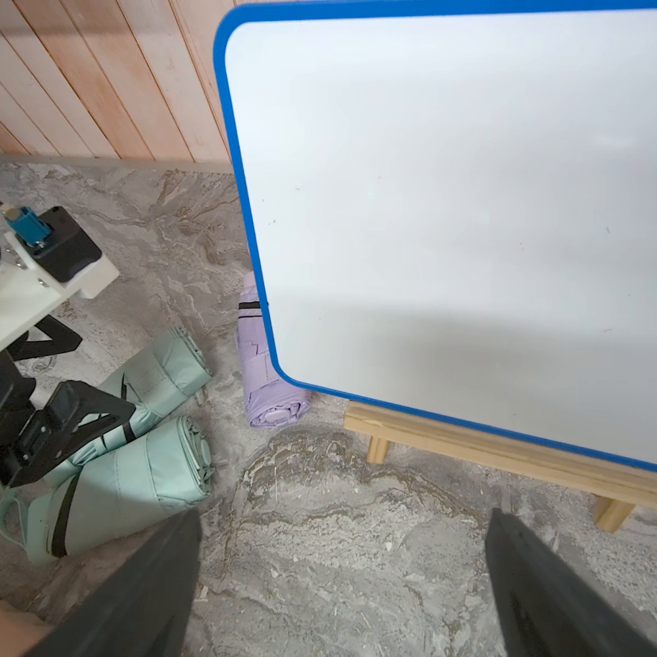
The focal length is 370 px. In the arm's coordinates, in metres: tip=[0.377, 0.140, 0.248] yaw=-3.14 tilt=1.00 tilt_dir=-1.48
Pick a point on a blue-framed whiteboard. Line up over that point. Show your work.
Blue-framed whiteboard: at (570, 203)
Where the gripper would land: (387, 547)
Offset right in the image: about 0.094 m
Offset up in the image: about 0.120 m
Image right, in the arm's axes = (cos(yaw), sin(yaw)) = (cos(-3.14), sin(-3.14)) = (-1.000, -0.002)
Image up, in the arm's axes = (-sin(yaw), cos(yaw)) = (0.002, -1.000)
Move = offset right * image right + offset up * image up = 0.094 * (-1.000, -0.002) + 0.120 * (0.002, -1.000) = (-0.094, -0.120) m
New position = tip + move = (0.377, 0.140) + (-0.094, -0.120) = (0.283, 0.020) m
Distance to move = sqrt((-0.094)^2 + (-0.120)^2) = 0.152 m
Lined up before the move (within 0.02 m)? 0.152 >= 0.02, so no
